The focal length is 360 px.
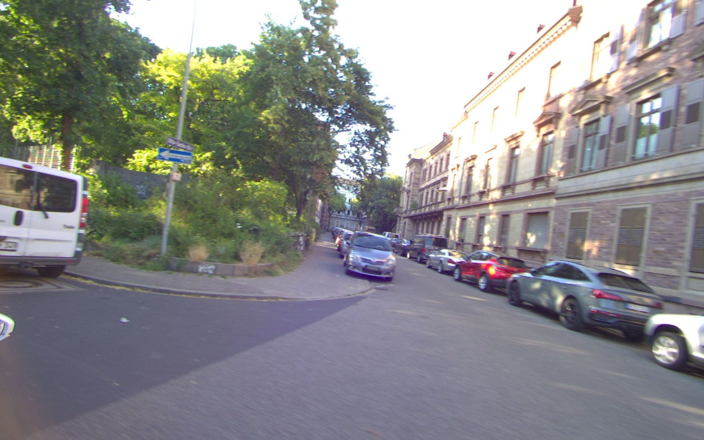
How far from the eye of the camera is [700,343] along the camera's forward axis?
19.4 ft

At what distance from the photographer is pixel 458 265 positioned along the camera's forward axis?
17.1 m

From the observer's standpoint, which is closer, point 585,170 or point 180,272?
point 180,272

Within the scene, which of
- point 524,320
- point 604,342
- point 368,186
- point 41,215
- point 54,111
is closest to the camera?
point 41,215

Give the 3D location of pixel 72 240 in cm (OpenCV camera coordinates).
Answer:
(-508, 18, 653)

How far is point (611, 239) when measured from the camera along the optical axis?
14.1 m

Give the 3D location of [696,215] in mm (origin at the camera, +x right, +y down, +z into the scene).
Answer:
(10402, -432, 10968)

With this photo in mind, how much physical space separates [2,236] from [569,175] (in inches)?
768

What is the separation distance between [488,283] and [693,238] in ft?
20.2

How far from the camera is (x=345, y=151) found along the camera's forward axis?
76.4 feet

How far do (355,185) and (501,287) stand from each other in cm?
1348

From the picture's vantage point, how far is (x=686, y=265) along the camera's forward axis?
1114 centimetres

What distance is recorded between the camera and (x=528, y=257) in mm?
19683

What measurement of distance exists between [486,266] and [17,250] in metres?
13.6

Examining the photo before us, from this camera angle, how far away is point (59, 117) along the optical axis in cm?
1279

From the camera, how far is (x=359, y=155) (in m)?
24.8

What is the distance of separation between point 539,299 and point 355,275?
20.5 ft

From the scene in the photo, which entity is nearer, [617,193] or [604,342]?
[604,342]

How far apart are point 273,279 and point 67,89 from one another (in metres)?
10.4

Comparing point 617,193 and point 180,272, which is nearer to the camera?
point 180,272

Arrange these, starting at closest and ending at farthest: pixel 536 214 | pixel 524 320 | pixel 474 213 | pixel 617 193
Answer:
pixel 524 320 < pixel 617 193 < pixel 536 214 < pixel 474 213

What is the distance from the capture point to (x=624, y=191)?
13822 mm

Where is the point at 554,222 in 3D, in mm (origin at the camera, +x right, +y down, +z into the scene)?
(9876, -353, 17749)
